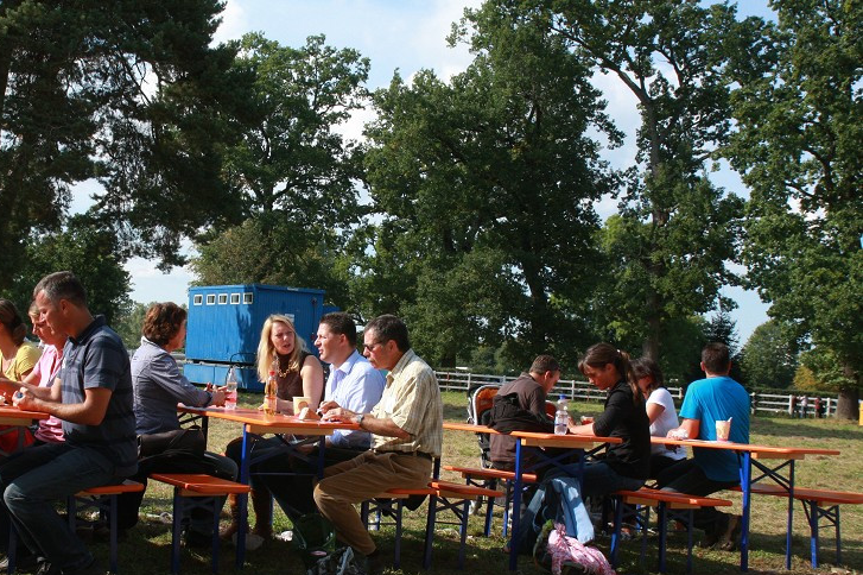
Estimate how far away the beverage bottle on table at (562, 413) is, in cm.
650.8
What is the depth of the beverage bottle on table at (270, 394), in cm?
627.3
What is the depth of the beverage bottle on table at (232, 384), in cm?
643.0
